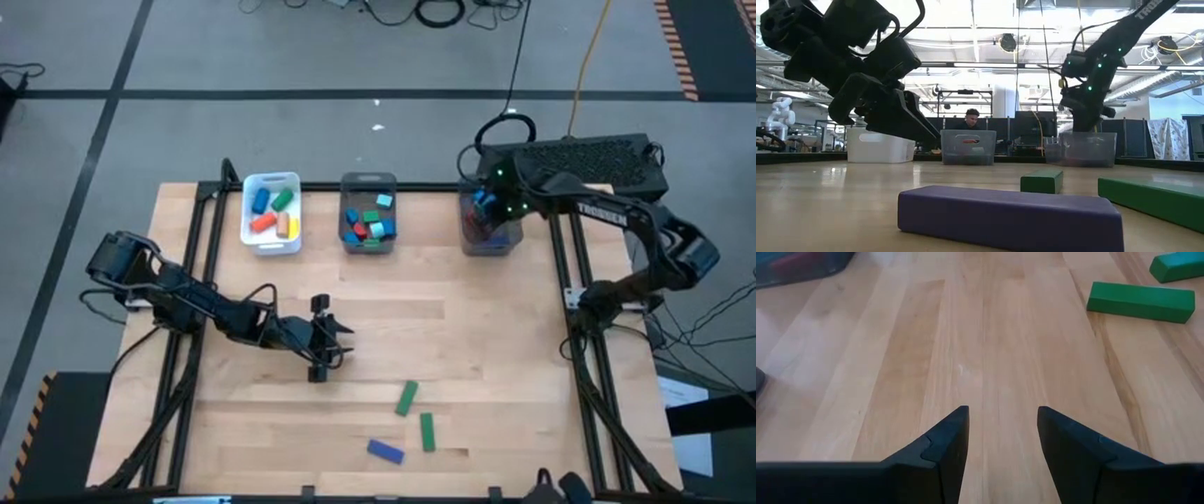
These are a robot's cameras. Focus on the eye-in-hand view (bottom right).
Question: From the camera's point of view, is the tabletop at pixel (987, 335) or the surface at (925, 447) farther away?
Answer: tabletop at pixel (987, 335)

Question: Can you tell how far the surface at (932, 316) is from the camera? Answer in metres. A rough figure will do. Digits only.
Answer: 0.24

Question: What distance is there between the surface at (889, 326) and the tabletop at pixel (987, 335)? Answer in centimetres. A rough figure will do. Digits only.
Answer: 11

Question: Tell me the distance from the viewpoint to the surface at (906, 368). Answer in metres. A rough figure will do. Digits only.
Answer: 0.20

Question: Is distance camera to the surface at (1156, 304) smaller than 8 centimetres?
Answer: No

